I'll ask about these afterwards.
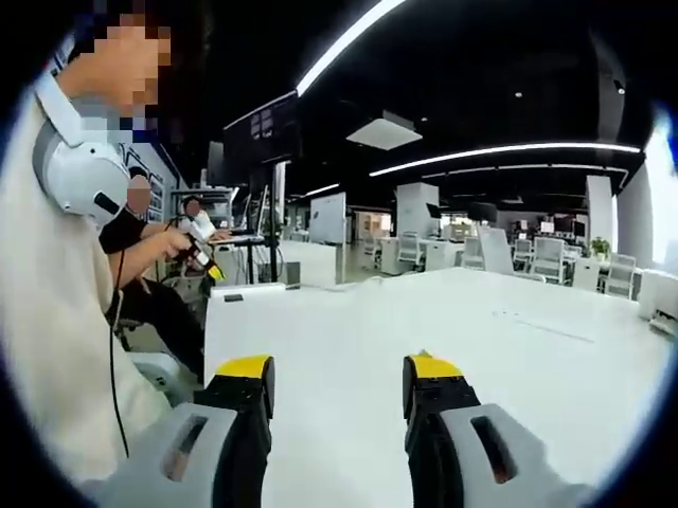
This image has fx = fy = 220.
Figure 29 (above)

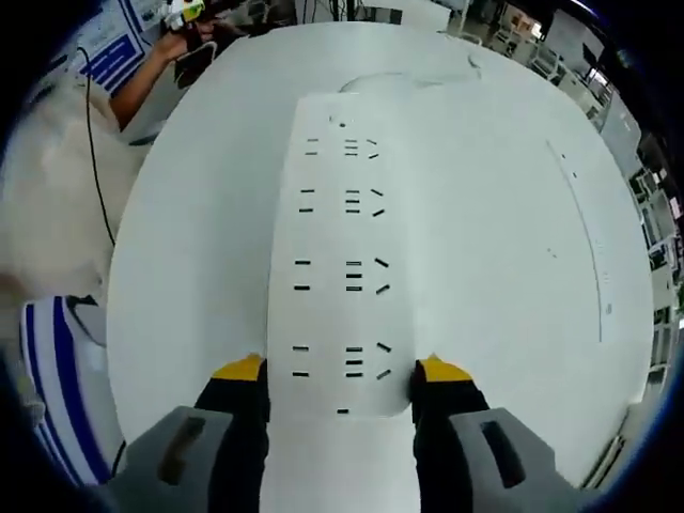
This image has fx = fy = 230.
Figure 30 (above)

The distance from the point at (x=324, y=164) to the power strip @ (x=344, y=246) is 2.2 in.
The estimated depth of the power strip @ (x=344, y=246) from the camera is 4.4 in.
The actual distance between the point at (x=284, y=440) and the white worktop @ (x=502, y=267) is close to 8.1 in.
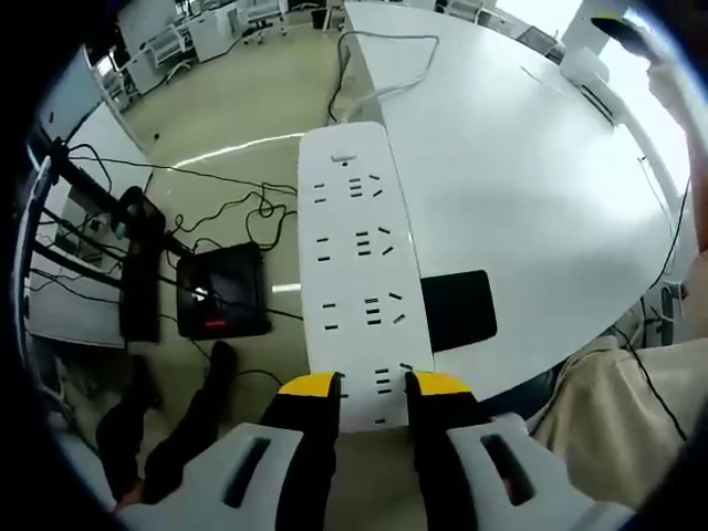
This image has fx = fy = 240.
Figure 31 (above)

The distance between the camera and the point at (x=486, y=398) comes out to 5.3 in.
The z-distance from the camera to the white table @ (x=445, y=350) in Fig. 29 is 12.0 in.
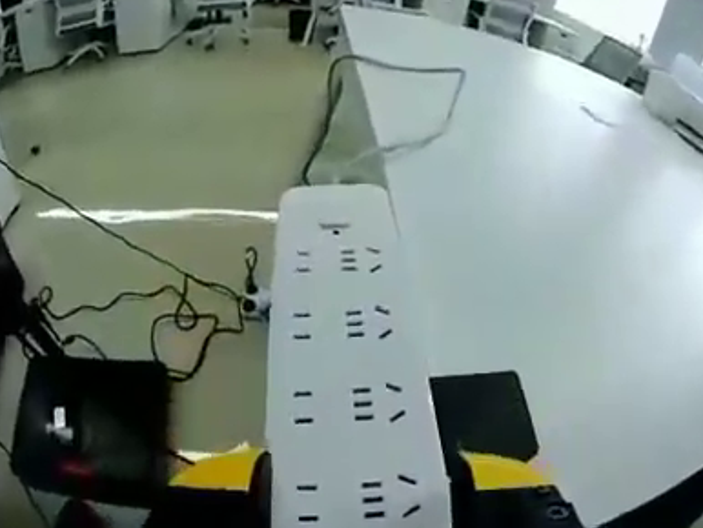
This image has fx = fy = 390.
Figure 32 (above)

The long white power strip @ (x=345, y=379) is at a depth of 6.4 in.
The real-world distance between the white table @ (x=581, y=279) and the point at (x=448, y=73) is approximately 17.1 in.
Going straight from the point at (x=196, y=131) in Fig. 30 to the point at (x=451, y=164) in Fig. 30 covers 11.1 in.
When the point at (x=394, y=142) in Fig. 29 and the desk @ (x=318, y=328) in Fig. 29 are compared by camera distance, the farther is the point at (x=394, y=142) in Fig. 29.
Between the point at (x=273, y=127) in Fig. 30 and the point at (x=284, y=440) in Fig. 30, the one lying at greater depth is the point at (x=273, y=127) in Fig. 30.
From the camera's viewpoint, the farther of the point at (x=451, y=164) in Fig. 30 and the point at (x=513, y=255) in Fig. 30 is the point at (x=451, y=164) in Fig. 30.
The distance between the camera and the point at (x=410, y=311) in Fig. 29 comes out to 19.2 in.
